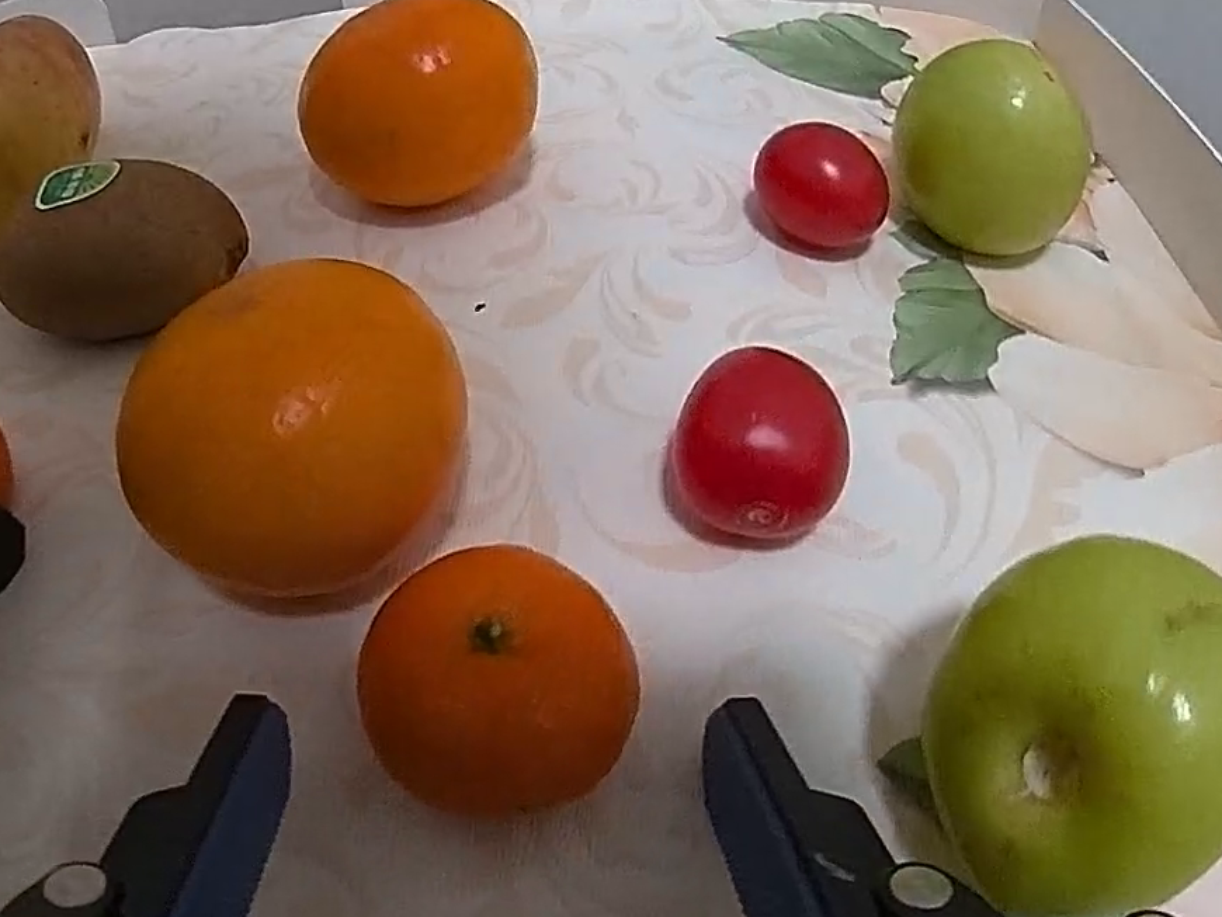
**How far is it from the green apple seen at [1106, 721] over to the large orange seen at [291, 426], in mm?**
109

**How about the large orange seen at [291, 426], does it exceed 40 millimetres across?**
Yes

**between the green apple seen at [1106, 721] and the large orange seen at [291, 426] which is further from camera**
large orange

